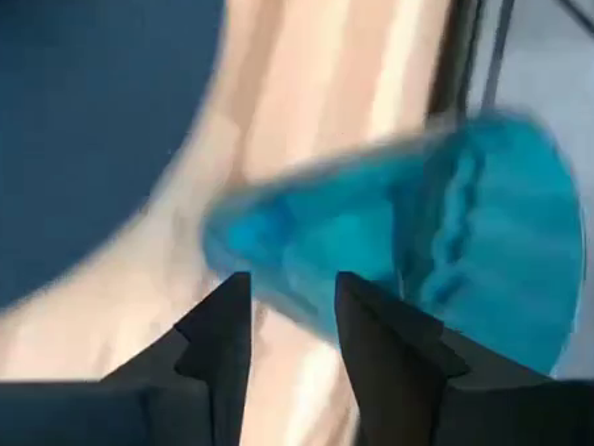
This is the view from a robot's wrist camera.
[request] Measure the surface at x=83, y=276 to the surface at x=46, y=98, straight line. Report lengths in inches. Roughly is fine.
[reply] ~3 inches
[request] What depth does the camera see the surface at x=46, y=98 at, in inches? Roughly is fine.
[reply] ~7 inches
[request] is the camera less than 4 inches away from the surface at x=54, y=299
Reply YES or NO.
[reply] NO
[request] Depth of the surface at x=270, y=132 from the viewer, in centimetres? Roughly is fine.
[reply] ~26 centimetres
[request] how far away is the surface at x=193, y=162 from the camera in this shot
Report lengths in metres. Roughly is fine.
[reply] ~0.24 metres
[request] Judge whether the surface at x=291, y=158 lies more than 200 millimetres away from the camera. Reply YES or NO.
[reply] YES
